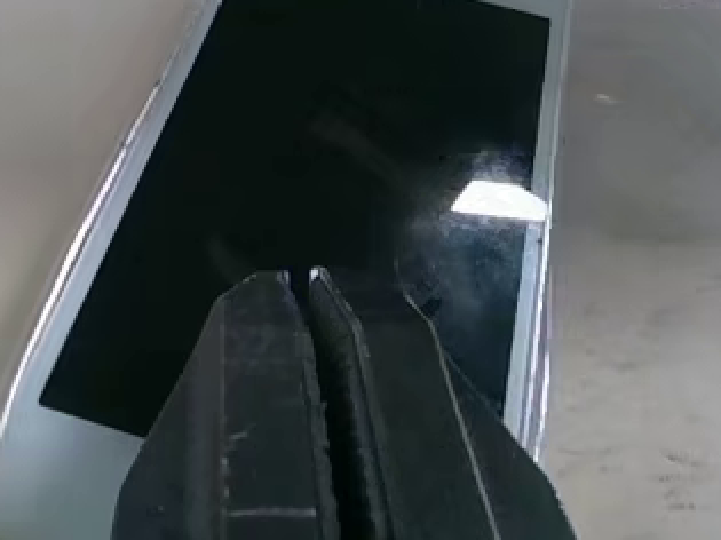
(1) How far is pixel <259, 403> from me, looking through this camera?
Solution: About 6.9 cm
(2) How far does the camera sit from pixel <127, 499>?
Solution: About 6.5 cm
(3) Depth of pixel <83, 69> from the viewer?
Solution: About 13.2 cm
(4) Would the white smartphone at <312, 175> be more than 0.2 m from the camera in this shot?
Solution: No
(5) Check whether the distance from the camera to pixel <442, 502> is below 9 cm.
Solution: Yes
